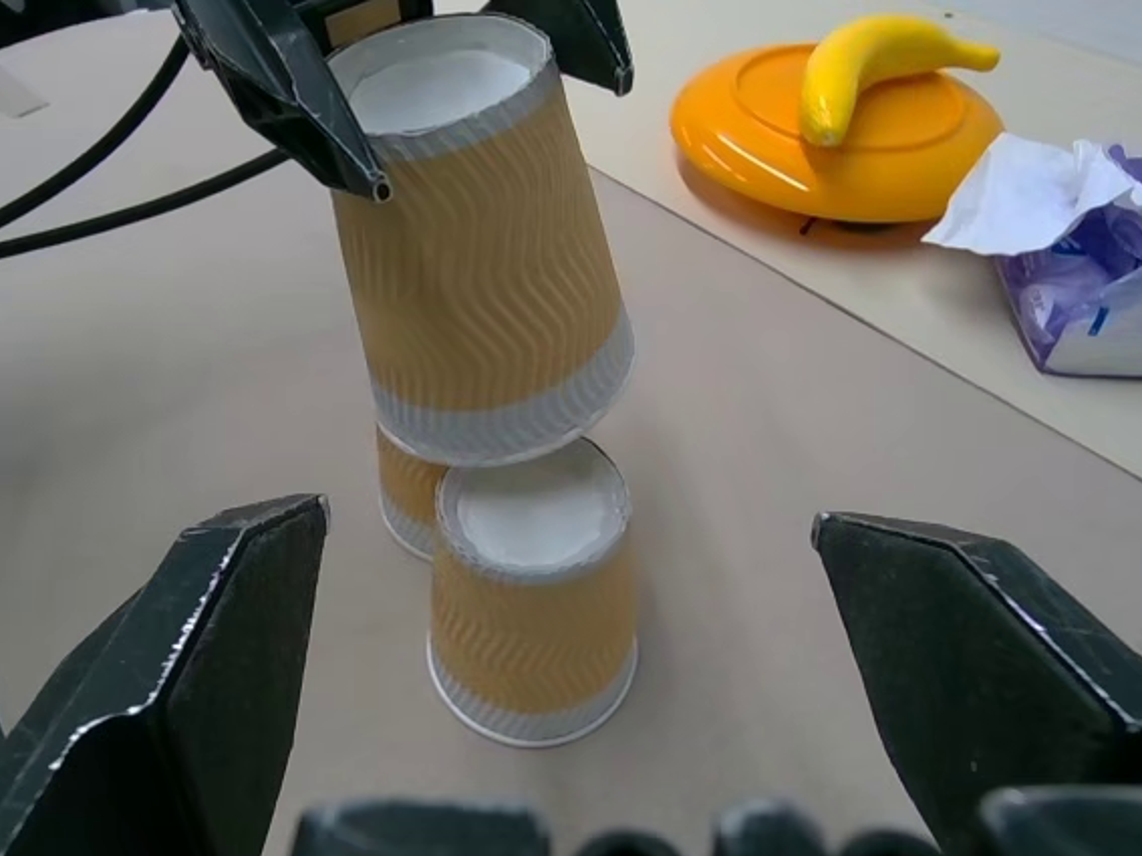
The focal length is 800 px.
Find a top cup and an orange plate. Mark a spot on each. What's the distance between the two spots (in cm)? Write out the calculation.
Top cup: pixel (498, 343), depth ≈ 18.6 cm
Orange plate: pixel (919, 131), depth ≈ 43.2 cm
Difference in the image plane ≈ 27.5 cm
Depth difference = 43.2 - 18.6 = 24.6 cm
Total distance = sqrt(difference in the image plane^2 + depth difference^2) = sqrt(27.5^2 + 24.6^2) = 36.9 cm
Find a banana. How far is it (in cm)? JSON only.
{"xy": [879, 49], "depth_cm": 44.5}
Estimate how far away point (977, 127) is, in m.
0.444
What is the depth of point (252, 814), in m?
0.071
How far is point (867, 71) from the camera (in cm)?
43.8
